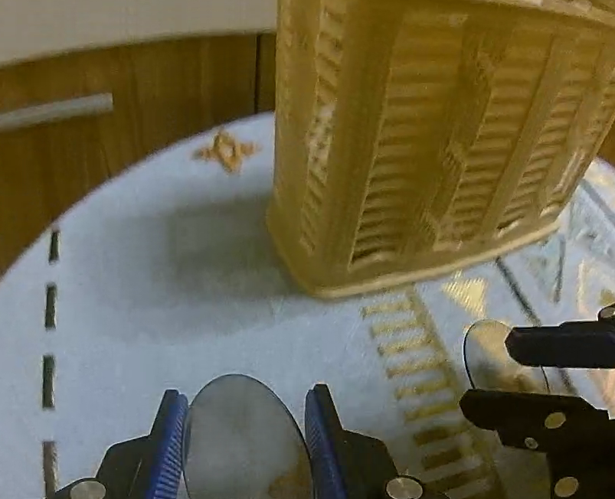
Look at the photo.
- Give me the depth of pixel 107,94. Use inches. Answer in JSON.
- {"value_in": 11.2}
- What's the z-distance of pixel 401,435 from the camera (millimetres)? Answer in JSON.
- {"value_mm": 175}
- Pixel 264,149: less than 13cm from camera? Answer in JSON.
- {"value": false}
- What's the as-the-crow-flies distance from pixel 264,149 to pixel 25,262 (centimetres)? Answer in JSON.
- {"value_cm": 15.8}
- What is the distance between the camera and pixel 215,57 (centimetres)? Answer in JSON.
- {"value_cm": 29.4}
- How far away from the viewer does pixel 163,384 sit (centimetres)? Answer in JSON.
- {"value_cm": 17.8}
